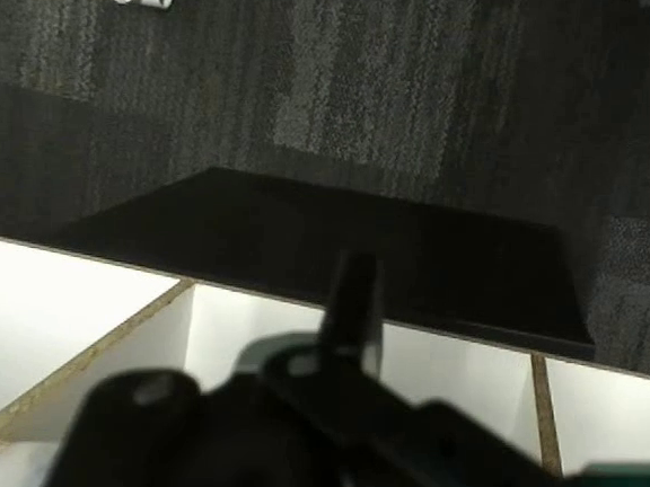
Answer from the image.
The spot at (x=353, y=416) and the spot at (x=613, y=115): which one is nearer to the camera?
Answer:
the spot at (x=353, y=416)
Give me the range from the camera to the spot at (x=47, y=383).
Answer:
about 0.509m
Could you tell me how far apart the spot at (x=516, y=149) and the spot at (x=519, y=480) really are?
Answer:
about 1.068m
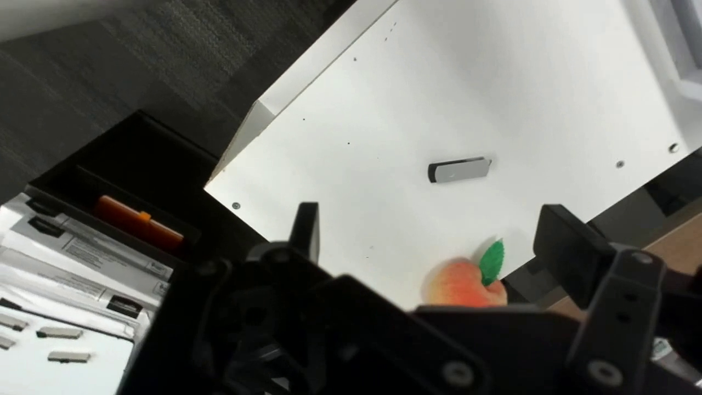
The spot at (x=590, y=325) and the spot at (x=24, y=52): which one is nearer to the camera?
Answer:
the spot at (x=590, y=325)
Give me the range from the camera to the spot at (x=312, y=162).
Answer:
about 0.367m
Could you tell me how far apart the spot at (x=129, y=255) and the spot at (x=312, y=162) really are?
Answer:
about 0.546m
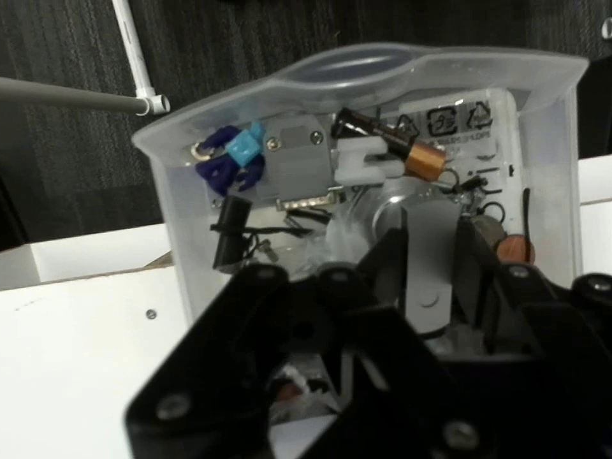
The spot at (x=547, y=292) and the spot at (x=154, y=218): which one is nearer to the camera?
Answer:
the spot at (x=547, y=292)
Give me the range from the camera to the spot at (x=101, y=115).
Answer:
about 1.137m
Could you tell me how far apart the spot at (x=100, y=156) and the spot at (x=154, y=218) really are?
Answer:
about 0.191m
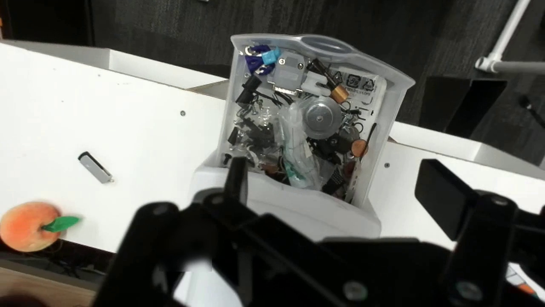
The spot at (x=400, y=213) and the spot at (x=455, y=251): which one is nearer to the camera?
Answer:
the spot at (x=455, y=251)
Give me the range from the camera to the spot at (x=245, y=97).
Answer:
about 0.307m
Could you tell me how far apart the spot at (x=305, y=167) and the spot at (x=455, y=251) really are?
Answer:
about 0.217m
